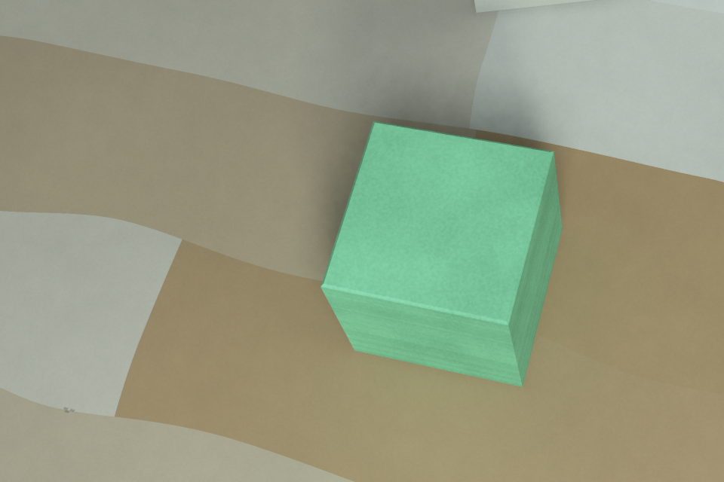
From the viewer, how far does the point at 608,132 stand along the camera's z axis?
38.8 cm

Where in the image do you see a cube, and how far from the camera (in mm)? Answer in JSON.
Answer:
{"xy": [446, 251], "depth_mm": 329}

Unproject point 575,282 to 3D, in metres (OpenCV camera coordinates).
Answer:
(0.058, 0.011, 0.371)

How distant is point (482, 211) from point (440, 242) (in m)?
0.013

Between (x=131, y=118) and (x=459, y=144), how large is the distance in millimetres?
124

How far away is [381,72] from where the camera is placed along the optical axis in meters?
0.410

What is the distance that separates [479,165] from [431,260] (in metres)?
0.028

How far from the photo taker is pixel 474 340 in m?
0.336

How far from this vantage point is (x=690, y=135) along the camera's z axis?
383 millimetres

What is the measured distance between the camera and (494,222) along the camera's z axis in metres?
0.330

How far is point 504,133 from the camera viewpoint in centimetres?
39.4

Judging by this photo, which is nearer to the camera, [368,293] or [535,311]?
[368,293]

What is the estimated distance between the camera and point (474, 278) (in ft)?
1.067

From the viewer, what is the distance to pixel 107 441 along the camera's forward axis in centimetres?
37.6

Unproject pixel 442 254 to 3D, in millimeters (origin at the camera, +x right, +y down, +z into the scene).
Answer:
(19, 3, 329)

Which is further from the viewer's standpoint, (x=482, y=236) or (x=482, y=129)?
(x=482, y=129)

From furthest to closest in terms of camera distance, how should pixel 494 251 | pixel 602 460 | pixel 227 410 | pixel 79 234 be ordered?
pixel 79 234
pixel 227 410
pixel 602 460
pixel 494 251

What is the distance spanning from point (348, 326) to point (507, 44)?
107 millimetres
